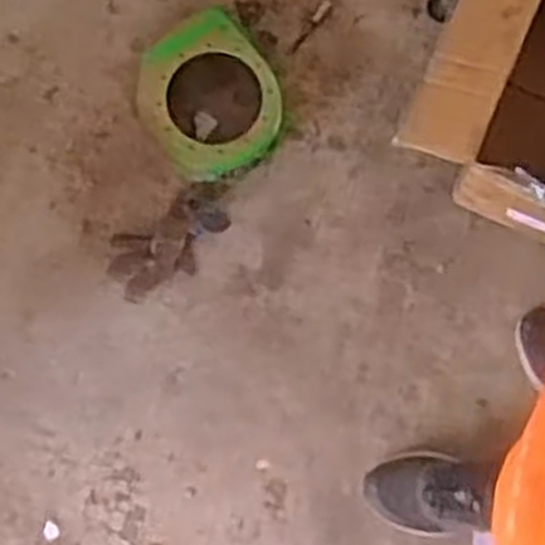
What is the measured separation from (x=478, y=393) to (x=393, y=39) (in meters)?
0.597

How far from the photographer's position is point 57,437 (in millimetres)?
1437

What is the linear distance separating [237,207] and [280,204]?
66 millimetres

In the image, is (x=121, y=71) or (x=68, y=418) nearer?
(x=68, y=418)

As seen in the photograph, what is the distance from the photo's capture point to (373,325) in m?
1.457

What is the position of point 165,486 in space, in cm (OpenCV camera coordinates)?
(-14.9, 29.9, 141.3)

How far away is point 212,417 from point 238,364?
0.275 ft

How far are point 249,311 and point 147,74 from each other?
15.99 inches

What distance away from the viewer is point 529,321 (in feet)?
4.669

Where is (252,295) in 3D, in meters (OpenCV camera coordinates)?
(-0.029, 0.033, 1.468)

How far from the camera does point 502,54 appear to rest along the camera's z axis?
4.403 ft

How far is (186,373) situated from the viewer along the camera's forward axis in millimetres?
1445

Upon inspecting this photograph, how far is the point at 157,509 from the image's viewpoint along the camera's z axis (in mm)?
1408

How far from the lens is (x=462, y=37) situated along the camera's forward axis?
1376mm

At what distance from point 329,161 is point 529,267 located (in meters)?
0.353

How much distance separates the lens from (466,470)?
1.314 m

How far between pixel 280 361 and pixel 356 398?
0.408 ft

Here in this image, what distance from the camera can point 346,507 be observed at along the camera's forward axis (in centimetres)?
141.3

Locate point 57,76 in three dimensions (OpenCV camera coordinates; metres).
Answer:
(-0.350, -0.320, 1.597)
